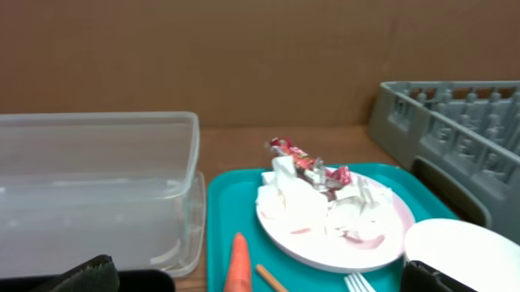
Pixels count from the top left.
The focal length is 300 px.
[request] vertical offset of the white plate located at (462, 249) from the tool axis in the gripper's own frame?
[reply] down: 139 millimeters
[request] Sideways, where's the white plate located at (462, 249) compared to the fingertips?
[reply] right: 210 millimeters
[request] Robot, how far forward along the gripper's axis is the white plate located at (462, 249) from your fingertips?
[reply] around 167 millimeters
